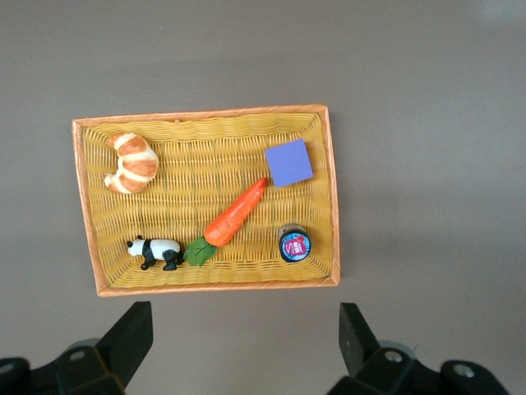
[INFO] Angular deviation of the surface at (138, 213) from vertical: 87°
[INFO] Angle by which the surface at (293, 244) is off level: 4°
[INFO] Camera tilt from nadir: 5°
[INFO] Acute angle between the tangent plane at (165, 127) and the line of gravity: 28°
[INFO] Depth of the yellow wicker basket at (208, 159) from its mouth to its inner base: 6 centimetres
